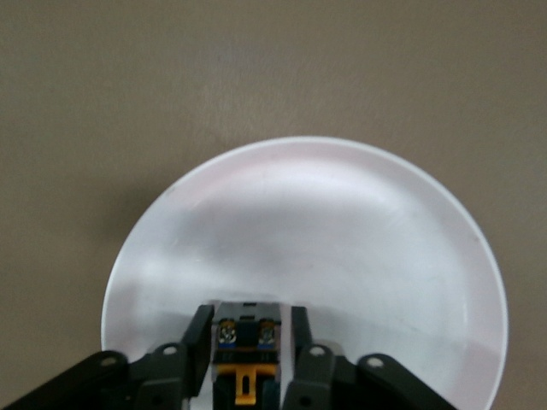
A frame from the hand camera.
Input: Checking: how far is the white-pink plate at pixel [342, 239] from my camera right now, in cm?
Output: Looks like 16.2 cm.
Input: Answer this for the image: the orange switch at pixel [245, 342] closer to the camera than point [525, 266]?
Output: Yes
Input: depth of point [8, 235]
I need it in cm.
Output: 16.5 cm or so.
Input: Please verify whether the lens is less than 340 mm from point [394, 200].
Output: Yes
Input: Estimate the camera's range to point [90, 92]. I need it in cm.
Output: Its depth is about 15.8 cm.
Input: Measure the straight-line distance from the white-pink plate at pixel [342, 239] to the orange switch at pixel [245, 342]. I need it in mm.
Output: Around 65 mm, point to point.
